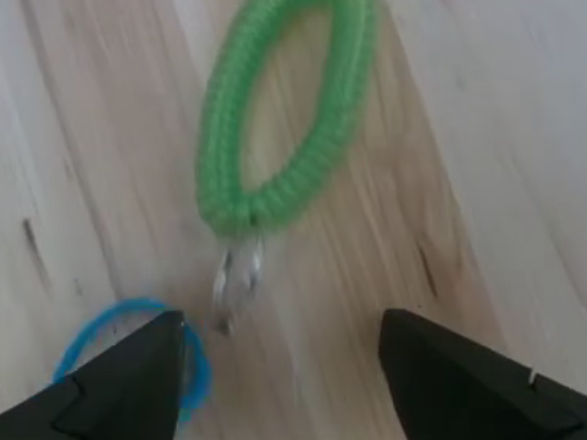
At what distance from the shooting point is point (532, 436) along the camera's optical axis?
6.3 centimetres

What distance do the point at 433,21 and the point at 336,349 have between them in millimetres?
62

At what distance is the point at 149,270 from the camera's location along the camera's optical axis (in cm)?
9.7

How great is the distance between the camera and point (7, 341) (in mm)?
98

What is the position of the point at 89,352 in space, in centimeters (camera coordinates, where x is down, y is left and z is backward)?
(2.6, 4.1, -9.8)

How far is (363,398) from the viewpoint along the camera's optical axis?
0.314 feet

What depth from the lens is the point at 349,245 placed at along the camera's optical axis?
96mm

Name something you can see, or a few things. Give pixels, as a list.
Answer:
- blue rubber band (198,371)
- small metal ring (237,278)

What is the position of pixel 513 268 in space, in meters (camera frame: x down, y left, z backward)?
(0.009, -0.039, -0.095)

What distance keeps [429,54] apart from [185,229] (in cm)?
5.5

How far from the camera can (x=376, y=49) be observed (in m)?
0.096

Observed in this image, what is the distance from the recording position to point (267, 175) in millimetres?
96

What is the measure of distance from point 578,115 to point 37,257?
0.104m

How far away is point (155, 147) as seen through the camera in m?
0.097

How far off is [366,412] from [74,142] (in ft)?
0.251
